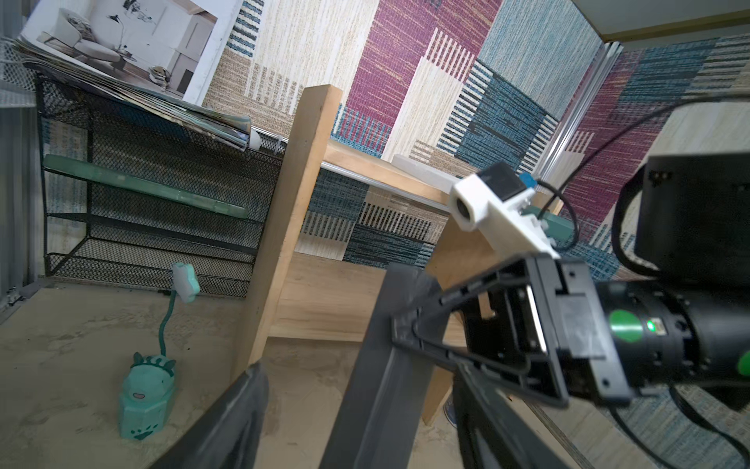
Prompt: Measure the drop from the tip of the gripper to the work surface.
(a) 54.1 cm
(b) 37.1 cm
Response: (b) 37.1 cm

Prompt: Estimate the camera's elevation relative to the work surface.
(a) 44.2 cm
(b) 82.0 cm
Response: (a) 44.2 cm

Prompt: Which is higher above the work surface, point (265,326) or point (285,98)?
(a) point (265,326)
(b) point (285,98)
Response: (b) point (285,98)

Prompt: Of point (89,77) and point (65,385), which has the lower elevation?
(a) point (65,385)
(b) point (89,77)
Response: (a) point (65,385)

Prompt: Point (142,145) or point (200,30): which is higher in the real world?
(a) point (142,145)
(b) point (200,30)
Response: (b) point (200,30)

